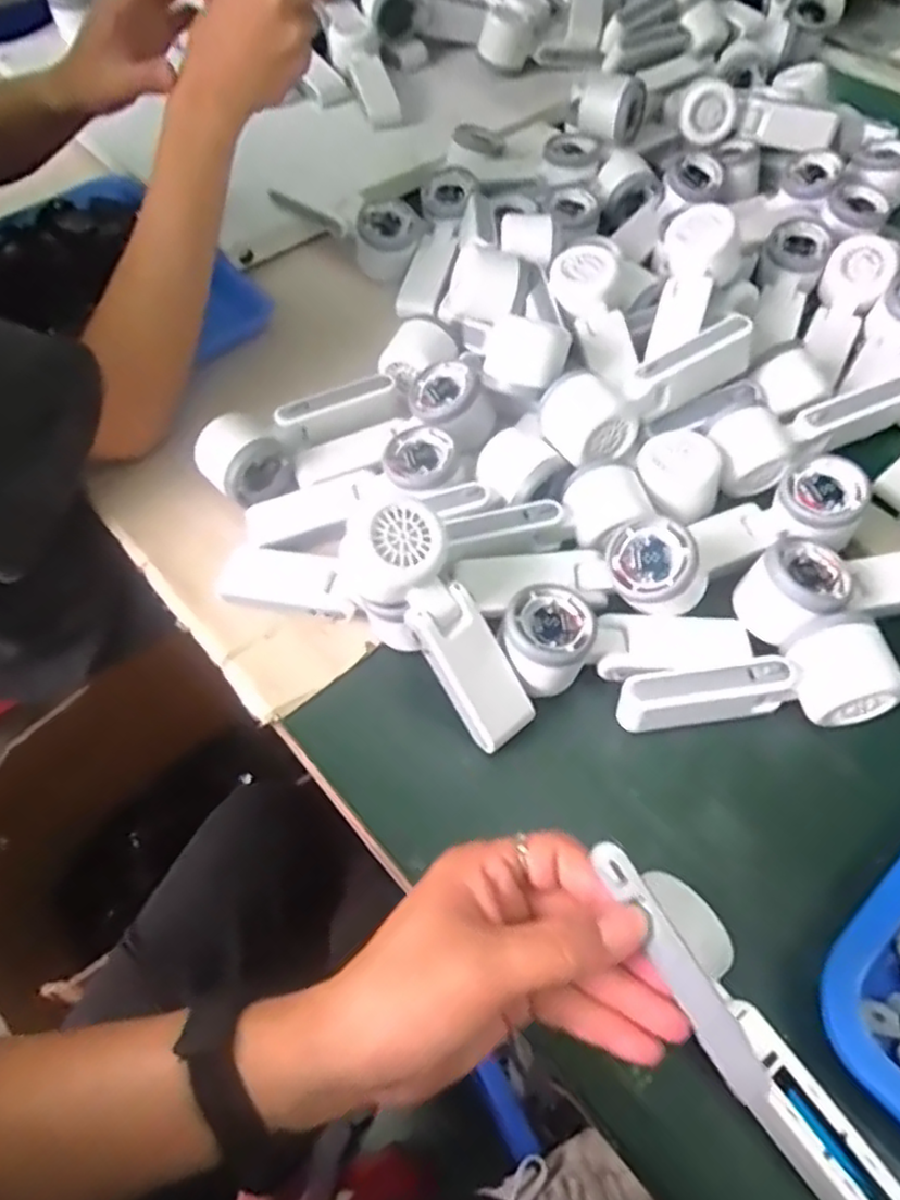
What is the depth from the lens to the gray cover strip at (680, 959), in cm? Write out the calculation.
Opposite edges: (603, 841), (758, 1098)
Real span across the line of sight ≈ 11.0 cm
Span in pixels = √((758 - 603)² + (1098 - 841)²) = 300 px
Focal length ≈ 740 px
Depth = focal length × real span / span in pixels = 740 × 11.0 / 300 = 27.1 cm
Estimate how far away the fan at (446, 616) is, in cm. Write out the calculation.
Opposite edges: (359, 505), (515, 734)
Real span across the line of sight ≈ 16.7 cm
Span in pixels = √((515 - 359)² + (734 - 505)²) = 277 px
Depth = focal length × real span / span in pixels = 740 × 16.7 / 277 = 44.6 cm
